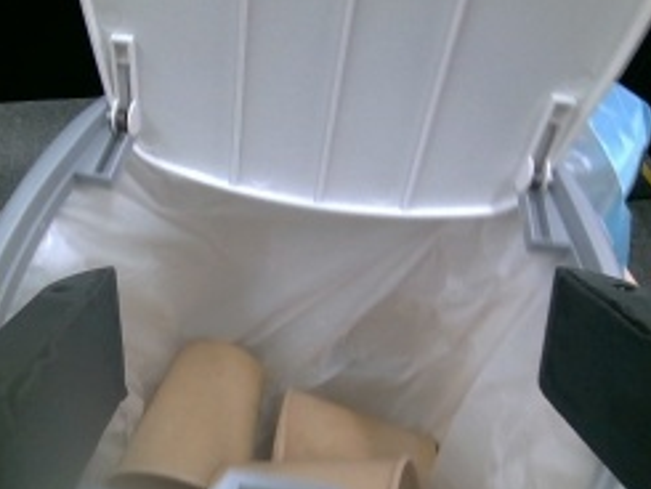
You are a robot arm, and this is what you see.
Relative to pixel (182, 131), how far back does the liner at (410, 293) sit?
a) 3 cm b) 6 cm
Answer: b
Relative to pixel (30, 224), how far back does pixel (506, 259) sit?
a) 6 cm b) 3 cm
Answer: a
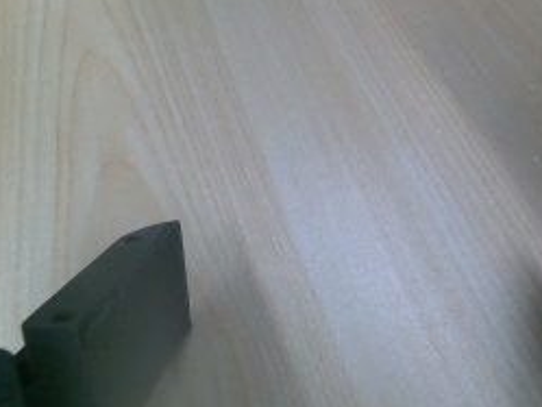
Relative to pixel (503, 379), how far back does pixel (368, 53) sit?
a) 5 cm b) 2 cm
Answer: a
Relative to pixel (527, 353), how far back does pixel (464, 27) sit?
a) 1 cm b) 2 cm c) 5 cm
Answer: c
